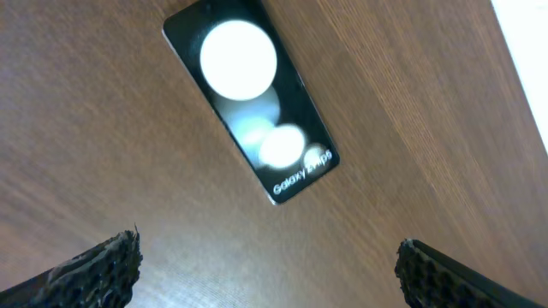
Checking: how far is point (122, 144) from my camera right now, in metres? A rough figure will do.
0.21
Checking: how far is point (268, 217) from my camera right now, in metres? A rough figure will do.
0.26
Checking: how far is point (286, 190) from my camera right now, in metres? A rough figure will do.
0.25
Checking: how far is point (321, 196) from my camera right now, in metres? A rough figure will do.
0.27
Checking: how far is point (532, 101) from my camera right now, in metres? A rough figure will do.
0.31
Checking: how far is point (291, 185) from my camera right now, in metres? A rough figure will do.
0.25
